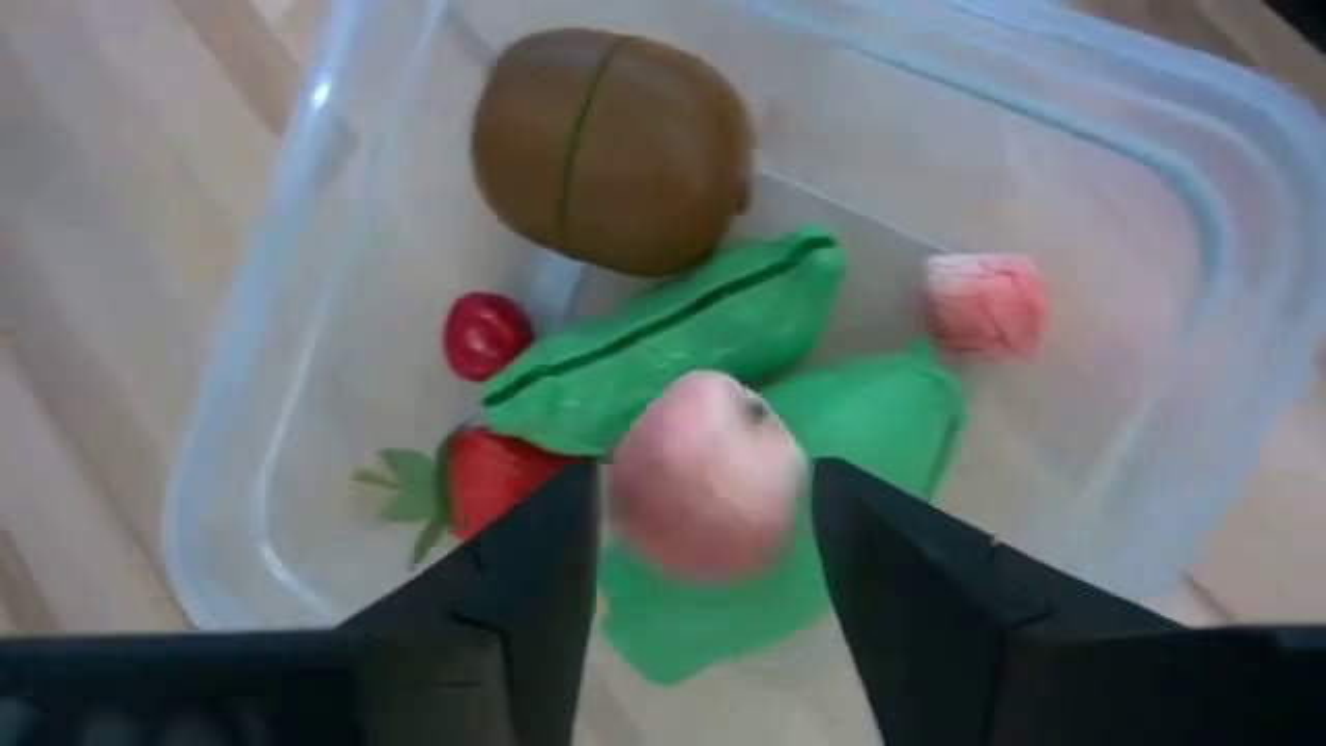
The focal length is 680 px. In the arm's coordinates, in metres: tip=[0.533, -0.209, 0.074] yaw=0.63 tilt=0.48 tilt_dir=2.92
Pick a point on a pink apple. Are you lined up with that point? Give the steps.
Pink apple: at (711, 498)
Going straight down, the gripper lands at: (729, 489)
Gap right in the picture ≈ -0.002 m
Gap up in the picture ≈ -0.001 m
Picture right, in the arm's axes = (cos(yaw), sin(yaw)) = (cos(0.63), sin(0.63)) = (0.808, 0.589)
Picture up, in the arm's axes = (-sin(yaw), cos(yaw)) = (-0.589, 0.808)
Move = gap right * picture right + gap up * picture up = -0.002 * (0.808, 0.589) + (-0.001) * (-0.589, 0.808) = (-0.001, -0.002) m
Target = tip + move = (0.533, -0.209) + (-0.001, -0.002) = (0.532, -0.211) m
Distance to move = sqrt((-0.001)^2 + (-0.002)^2) = 0.002 m
Lined up (within 0.02 m)? 0.002 < 0.02, so yes
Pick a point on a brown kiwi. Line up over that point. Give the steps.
Brown kiwi: at (608, 152)
Going straight down, the gripper lands at: (729, 489)
Gap right in the picture ≈ -0.034 m
Gap up in the picture ≈ 0.066 m
Picture right, in the arm's axes = (cos(yaw), sin(yaw)) = (cos(0.63), sin(0.63)) = (0.808, 0.589)
Picture up, in the arm's axes = (-sin(yaw), cos(yaw)) = (-0.589, 0.808)
Move = gap right * picture right + gap up * picture up = -0.034 * (0.808, 0.589) + 0.066 * (-0.589, 0.808) = (-0.066, 0.033) m
Target = tip + move = (0.533, -0.209) + (-0.066, 0.033) = (0.467, -0.176) m
Distance to move = sqrt((-0.066)^2 + 0.033^2) = 0.074 m
Lined up to begin with (within 0.02 m)? 0.074 >= 0.02, so no
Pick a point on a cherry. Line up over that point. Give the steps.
Cherry: at (487, 330)
Going straight down, the gripper lands at: (729, 489)
Gap right in the picture ≈ -0.078 m
Gap up in the picture ≈ 0.029 m
Picture right, in the arm's axes = (cos(yaw), sin(yaw)) = (cos(0.63), sin(0.63)) = (0.808, 0.589)
Picture up, in the arm's axes = (-sin(yaw), cos(yaw)) = (-0.589, 0.808)
Move = gap right * picture right + gap up * picture up = -0.078 * (0.808, 0.589) + 0.029 * (-0.589, 0.808) = (-0.080, -0.023) m
Target = tip + move = (0.533, -0.209) + (-0.080, -0.023) = (0.453, -0.232) m
Distance to move = sqrt((-0.080)^2 + (-0.023)^2) = 0.083 m
Lined up to begin with (within 0.02 m)? 0.083 >= 0.02, so no
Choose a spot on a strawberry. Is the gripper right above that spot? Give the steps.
Strawberry: at (487, 481)
Going straight down, the gripper lands at: (729, 489)
Gap right in the picture ≈ -0.075 m
Gap up in the picture ≈ -0.010 m
Picture right, in the arm's axes = (cos(yaw), sin(yaw)) = (cos(0.63), sin(0.63)) = (0.808, 0.589)
Picture up, in the arm's axes = (-sin(yaw), cos(yaw)) = (-0.589, 0.808)
Move = gap right * picture right + gap up * picture up = -0.075 * (0.808, 0.589) + (-0.010) * (-0.589, 0.808) = (-0.055, -0.052) m
Target = tip + move = (0.533, -0.209) + (-0.055, -0.052) = (0.478, -0.261) m
Distance to move = sqrt((-0.055)^2 + (-0.052)^2) = 0.076 m
Lined up (within 0.02 m)? 0.076 >= 0.02, so no
